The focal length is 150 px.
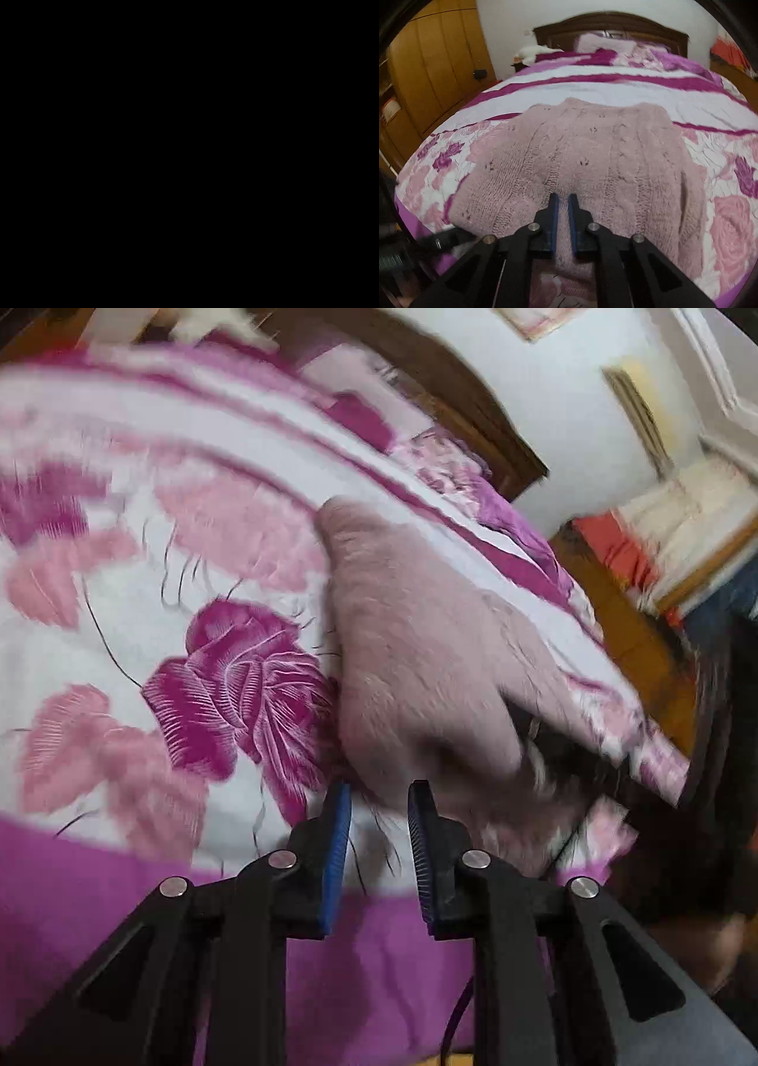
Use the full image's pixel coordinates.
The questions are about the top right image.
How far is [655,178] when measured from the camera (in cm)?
9.5

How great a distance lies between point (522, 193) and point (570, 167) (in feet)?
0.149

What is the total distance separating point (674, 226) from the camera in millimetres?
70

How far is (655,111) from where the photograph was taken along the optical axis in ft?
0.518

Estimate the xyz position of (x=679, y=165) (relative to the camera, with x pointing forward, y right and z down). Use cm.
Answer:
(9.9, 10.7, 0.3)

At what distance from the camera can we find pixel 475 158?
0.193 m

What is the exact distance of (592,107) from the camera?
18.8 centimetres

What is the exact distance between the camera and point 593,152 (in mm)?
127

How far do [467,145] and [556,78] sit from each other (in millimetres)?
423

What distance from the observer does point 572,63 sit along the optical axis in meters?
0.698

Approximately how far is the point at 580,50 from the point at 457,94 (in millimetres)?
1619

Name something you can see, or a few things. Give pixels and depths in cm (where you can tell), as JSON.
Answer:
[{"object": "dusty-pink knitted sweater", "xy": [588, 152], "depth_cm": 12.8}, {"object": "floral bedspread", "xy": [730, 227]}, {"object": "wooden wardrobe", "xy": [433, 71]}, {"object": "dark wooden headboard", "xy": [611, 26]}]

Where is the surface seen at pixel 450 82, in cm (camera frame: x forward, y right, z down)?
(119.1, -140.0, -99.8)

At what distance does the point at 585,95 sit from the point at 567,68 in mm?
455

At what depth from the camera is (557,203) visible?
10.2 centimetres

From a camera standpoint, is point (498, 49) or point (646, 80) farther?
point (498, 49)

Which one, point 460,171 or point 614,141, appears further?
point 460,171

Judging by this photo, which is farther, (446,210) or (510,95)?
(510,95)
